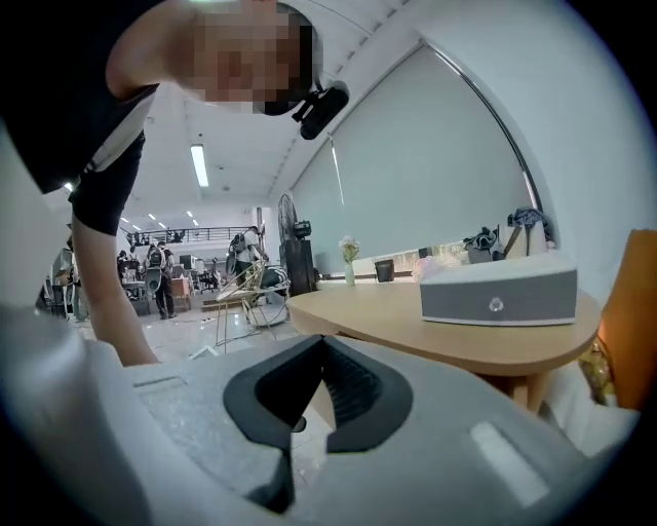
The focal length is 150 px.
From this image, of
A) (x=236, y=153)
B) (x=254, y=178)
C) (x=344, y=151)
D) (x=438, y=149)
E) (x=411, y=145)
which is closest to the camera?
(x=438, y=149)

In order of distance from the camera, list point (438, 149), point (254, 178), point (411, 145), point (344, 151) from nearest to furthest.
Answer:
point (438, 149)
point (411, 145)
point (344, 151)
point (254, 178)

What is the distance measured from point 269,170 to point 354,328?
3.353 meters

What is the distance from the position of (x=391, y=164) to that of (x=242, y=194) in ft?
11.173

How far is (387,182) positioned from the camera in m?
1.282

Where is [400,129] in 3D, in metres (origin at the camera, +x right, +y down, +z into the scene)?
(0.631, -1.160, 1.062)

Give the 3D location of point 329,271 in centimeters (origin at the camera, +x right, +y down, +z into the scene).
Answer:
(-0.3, 14.5, 220.8)

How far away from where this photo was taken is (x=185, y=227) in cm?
380.1

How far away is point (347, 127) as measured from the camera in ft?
5.130

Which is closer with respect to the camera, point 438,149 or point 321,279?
point 438,149

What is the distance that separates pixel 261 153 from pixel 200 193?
169.1cm

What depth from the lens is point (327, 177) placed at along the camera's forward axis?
198.8cm

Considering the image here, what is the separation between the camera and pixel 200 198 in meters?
2.838

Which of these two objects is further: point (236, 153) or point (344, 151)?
point (236, 153)

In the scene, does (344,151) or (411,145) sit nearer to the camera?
(411,145)

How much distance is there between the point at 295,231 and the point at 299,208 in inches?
56.55

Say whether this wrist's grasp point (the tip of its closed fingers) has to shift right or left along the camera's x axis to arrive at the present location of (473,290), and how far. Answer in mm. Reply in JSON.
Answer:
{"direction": "right", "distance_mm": 214}

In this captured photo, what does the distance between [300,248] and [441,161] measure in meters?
1.489

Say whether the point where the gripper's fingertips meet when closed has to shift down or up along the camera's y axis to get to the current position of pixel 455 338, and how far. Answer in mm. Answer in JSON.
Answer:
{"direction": "down", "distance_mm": 44}

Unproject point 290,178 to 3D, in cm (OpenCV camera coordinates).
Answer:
(-75.5, -160.7, 275.6)

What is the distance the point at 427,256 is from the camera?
3.556 feet

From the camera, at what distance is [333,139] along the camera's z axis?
5.932 ft

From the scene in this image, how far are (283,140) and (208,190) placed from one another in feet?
6.650

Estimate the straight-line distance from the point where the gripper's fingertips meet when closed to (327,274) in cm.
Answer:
212.6

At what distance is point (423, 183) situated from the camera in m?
1.025

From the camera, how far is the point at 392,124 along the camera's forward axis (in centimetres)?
110.7

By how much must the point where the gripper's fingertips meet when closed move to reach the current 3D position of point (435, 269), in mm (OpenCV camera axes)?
(757, 4, 869)
